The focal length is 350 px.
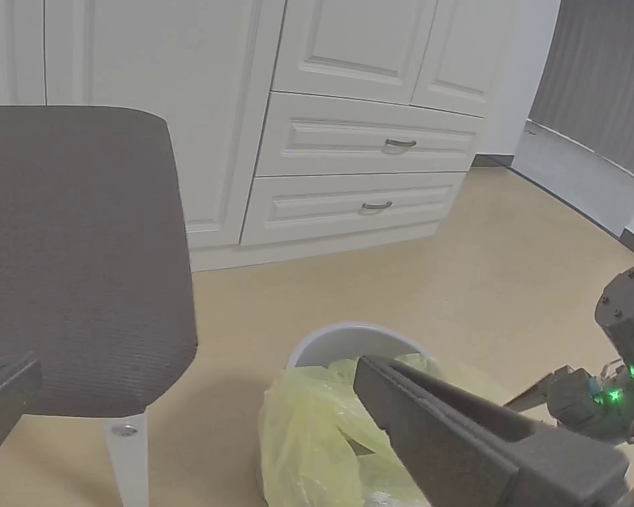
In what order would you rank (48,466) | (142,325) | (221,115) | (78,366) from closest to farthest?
1. (78,366)
2. (142,325)
3. (48,466)
4. (221,115)

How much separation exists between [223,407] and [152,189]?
467 millimetres

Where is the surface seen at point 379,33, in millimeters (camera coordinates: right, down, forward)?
(156, -444, 660)

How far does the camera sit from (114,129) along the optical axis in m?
0.293

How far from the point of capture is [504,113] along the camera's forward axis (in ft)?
7.045

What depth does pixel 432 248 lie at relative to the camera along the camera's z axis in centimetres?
124.1

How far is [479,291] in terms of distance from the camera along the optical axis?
110.6 cm

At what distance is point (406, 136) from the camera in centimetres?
88.6

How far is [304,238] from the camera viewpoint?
91.3cm

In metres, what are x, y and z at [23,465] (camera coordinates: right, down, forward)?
(-0.386, 0.339, 0.354)

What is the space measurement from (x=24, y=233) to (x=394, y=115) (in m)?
0.824

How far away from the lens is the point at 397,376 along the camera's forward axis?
9.4cm

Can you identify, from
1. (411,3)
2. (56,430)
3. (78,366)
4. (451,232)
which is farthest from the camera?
(451,232)

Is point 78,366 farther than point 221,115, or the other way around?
point 221,115

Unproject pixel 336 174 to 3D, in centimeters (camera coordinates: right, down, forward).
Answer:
(4.9, -18.4, 83.0)

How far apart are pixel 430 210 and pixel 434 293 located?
0.949 feet

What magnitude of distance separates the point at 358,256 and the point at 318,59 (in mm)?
601

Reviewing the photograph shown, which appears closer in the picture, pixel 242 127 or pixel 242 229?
pixel 242 127

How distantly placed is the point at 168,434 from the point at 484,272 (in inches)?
42.66

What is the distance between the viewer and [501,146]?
2.351m

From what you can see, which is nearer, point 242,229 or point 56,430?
point 56,430

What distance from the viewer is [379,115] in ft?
2.596

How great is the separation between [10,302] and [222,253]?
69.5cm
